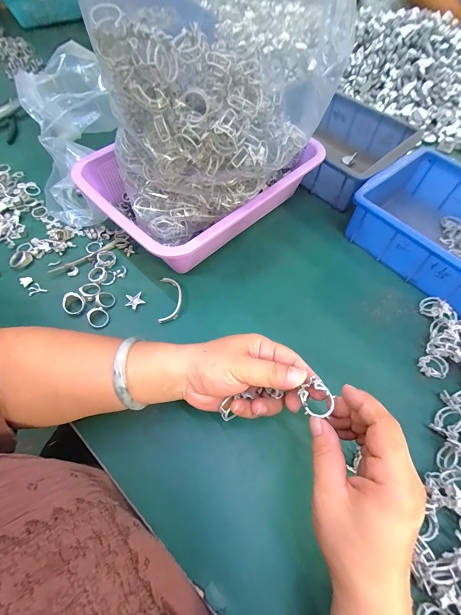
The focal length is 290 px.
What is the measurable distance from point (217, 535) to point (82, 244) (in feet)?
1.27

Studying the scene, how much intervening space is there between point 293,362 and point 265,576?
0.579 feet

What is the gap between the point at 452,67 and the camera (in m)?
0.57

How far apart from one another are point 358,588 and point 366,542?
2.4 centimetres

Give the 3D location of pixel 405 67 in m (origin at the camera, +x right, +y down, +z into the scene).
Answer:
(0.343, -0.470, 0.570)

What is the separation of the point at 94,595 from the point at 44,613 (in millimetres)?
26

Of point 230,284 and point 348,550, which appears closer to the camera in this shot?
point 348,550

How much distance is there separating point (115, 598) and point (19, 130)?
0.68m

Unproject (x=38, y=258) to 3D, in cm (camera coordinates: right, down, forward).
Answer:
(-26.2, -6.6, 39.6)

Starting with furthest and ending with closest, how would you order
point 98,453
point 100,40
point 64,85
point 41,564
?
point 64,85
point 98,453
point 100,40
point 41,564

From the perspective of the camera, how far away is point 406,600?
16.8 cm

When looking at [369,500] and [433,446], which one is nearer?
[369,500]

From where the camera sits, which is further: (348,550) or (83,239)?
(83,239)

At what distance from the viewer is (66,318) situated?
0.35 meters

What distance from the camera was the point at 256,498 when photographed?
270 mm

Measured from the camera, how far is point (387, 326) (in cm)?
36.5

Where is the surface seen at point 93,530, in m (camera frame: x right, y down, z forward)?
(-0.090, 0.145, 0.190)

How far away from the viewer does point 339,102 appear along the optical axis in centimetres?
51.8

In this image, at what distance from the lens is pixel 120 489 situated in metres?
0.27

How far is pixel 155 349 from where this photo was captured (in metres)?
0.27

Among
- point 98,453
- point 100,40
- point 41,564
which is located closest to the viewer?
point 41,564

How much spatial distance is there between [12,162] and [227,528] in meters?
0.69

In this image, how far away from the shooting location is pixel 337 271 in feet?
1.34
